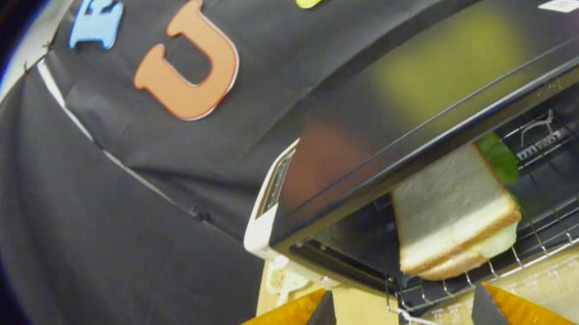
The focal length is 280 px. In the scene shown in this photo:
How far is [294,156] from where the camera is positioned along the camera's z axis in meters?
0.28

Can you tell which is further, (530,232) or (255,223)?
(255,223)

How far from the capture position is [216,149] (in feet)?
2.54

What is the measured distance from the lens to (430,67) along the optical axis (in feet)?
0.61

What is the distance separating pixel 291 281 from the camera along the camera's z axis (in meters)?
0.45

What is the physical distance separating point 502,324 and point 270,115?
2.159 ft

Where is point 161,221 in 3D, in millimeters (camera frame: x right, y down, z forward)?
(-427, 187, 828)

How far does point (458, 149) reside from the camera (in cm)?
12.8

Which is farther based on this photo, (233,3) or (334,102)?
(233,3)

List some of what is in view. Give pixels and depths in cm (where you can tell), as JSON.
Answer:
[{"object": "sandwich", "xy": [451, 214], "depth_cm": 17.7}, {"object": "wire rack", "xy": [578, 222]}, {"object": "oven", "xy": [482, 118], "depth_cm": 11.4}]

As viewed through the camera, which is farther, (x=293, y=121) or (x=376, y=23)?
(x=293, y=121)

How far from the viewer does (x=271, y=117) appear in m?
0.69

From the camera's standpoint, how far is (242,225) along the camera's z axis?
0.90 metres

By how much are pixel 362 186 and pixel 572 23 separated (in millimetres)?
185

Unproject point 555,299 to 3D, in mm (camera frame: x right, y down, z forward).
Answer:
(206, 132, 130)

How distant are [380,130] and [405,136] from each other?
29 mm

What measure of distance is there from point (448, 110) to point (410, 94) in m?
0.05

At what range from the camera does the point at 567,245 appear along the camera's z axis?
5.30 inches
